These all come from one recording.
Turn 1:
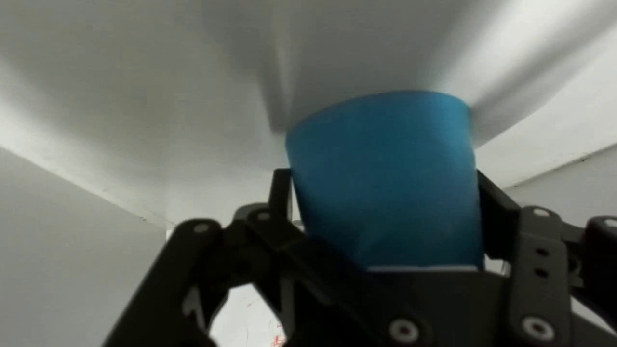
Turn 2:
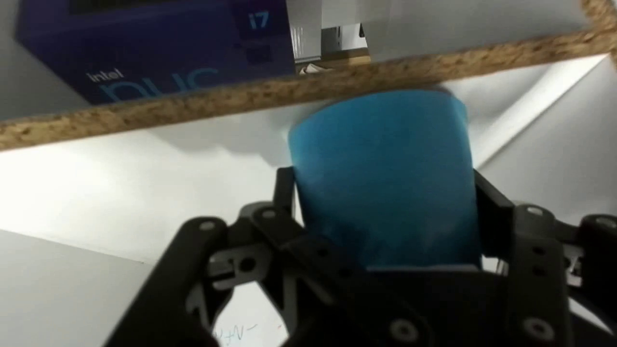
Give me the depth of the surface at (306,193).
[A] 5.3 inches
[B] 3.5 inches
A

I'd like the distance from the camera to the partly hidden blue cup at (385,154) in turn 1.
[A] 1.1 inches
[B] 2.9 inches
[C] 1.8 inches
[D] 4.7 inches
D

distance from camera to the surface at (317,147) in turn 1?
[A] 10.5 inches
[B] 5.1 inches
B

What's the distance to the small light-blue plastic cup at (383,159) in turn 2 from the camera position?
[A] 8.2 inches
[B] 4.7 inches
B

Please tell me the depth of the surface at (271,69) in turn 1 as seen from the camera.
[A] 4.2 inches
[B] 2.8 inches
A

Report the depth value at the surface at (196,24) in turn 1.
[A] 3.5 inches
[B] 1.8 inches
A

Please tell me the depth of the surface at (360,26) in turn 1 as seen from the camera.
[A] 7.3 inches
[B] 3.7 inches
B

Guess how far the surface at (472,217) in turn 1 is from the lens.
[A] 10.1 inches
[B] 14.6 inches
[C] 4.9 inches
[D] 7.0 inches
C

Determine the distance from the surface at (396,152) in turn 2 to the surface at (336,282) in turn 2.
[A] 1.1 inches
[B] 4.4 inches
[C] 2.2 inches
C

